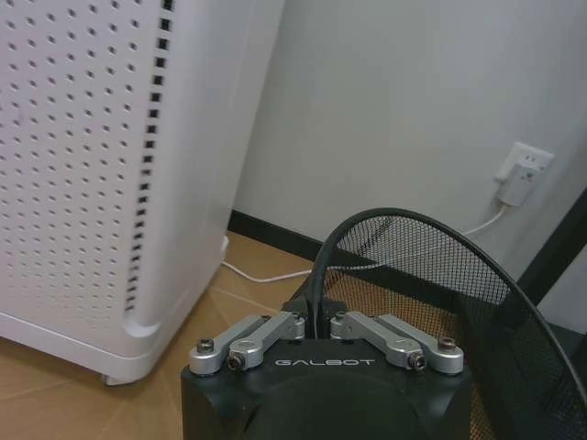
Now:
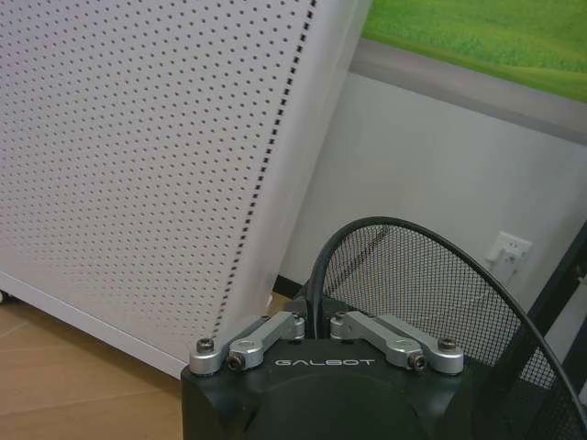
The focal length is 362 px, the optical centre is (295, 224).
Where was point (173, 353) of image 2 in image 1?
[73, 334]
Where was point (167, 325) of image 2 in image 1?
[54, 296]
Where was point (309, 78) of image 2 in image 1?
out of view
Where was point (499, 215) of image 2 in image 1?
[515, 121]
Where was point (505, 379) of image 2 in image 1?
[514, 320]
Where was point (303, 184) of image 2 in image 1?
[255, 69]
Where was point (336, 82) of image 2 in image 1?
out of view
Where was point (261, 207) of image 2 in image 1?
[175, 85]
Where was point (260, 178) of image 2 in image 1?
[167, 26]
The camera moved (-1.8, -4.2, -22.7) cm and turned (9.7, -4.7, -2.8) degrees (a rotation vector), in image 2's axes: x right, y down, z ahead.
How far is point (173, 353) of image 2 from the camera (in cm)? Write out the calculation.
Same point in image 1: (73, 334)
Lens distortion: small
With the camera's turn undone = (73, 334) rotated by (-9.7, 4.7, 2.8) degrees = (93, 387)
Disparity in x = 93 - 173 = -80 px
Pixels from centre = 93 - 295 = -202 px
Depth = (focal length · move right - pixels from centre · move ahead) / disparity = (362 · (-1.8) - (-202) · (-22.7)) / (-80) = (-651.6 - 4585.4) / (-80) = -5237 / (-80) = 65.5 cm
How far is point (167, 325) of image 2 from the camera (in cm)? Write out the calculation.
Same point in image 1: (54, 296)
Lens distortion: small
With the camera's turn undone = (54, 296) rotated by (-9.7, 4.7, 2.8) degrees = (80, 346)
Disparity in x = 80 - 167 = -87 px
Pixels from centre = 80 - 295 = -215 px
Depth = (focal length · move right - pixels from centre · move ahead) / disparity = (362 · (-1.8) - (-215) · (-22.7)) / (-87) = (-651.6 - 4880.5) / (-87) = -5532.1 / (-87) = 63.6 cm
